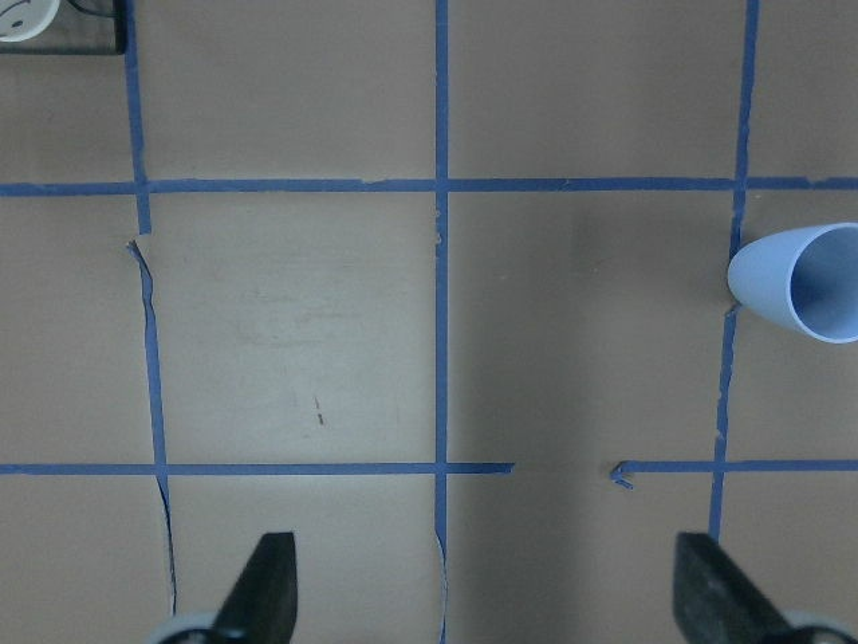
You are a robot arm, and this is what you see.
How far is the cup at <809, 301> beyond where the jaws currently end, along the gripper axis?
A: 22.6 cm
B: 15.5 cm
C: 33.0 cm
C
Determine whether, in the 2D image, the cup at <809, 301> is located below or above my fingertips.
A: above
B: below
A
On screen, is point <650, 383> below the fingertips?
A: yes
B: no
B
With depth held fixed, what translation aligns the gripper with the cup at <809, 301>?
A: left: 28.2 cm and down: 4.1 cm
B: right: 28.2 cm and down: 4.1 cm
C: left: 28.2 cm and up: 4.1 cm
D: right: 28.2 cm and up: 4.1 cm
D
